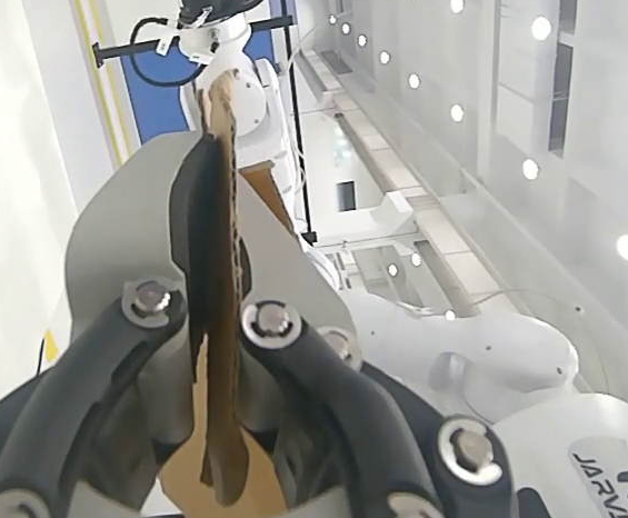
Seen from the camera, of the point at (390, 18) and the point at (73, 167) the further one is the point at (390, 18).
Seen from the camera, of the point at (476, 271) and the point at (365, 9) the further one is the point at (365, 9).
Seen from the camera, of the point at (484, 476) and the point at (569, 39) the further one is the point at (569, 39).
Straight-line distance, the point at (73, 167) to the point at (476, 271): 5.0 metres.
